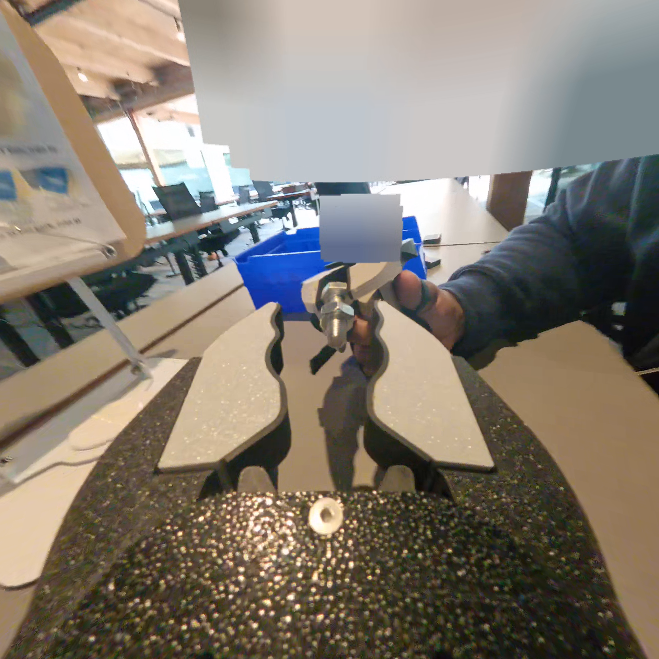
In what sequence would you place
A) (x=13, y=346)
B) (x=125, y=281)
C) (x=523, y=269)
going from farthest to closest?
(x=125, y=281), (x=13, y=346), (x=523, y=269)

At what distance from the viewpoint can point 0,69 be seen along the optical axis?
0.24 m

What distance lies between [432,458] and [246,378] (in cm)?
5.4

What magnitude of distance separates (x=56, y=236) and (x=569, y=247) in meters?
0.54

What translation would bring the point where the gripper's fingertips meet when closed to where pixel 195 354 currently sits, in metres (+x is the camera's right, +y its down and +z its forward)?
(-0.190, 0.047, 0.250)

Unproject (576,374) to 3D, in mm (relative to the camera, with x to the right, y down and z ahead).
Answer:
(233, 43, 261)

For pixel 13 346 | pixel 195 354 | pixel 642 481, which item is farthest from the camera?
pixel 13 346

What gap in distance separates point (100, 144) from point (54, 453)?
324 millimetres

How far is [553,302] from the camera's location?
0.31m

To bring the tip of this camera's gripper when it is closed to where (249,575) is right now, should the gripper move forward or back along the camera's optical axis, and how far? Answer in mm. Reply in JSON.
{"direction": "back", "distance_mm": 100}

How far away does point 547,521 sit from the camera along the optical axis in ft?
0.17

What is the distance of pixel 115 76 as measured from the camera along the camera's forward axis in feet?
15.82

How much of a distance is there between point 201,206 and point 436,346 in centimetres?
564.7

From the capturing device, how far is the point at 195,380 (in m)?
0.08

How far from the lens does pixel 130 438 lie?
0.07 m

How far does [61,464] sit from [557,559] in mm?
352

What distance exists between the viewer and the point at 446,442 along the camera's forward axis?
6.5cm

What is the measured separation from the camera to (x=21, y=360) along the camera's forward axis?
1479 mm

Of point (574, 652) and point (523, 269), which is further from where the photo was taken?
point (523, 269)

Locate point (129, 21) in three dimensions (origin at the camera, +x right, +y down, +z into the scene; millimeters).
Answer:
(-2843, -4394, 3939)

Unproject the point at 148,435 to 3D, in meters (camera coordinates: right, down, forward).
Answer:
(-0.043, 0.025, 0.067)

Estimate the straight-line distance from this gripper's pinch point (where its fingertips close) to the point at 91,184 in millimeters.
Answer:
327

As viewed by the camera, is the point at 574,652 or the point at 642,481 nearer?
the point at 574,652

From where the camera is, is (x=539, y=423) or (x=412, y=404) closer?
(x=412, y=404)

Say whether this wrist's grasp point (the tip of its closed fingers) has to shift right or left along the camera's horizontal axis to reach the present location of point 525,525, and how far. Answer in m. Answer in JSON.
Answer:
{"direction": "right", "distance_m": 0.037}

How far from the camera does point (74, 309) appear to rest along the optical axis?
5.883 ft

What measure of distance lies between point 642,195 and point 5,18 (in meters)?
0.58
